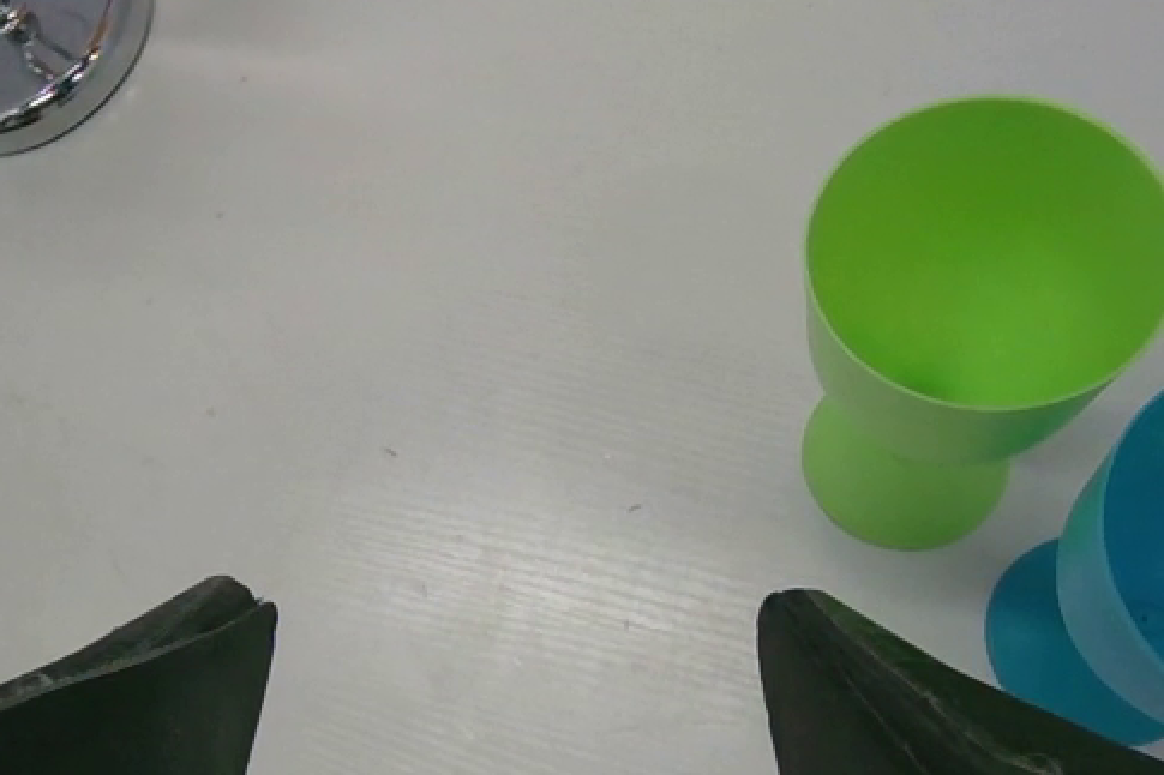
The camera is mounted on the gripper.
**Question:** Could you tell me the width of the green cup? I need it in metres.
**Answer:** 0.080m

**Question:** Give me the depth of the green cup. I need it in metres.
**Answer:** 0.280m

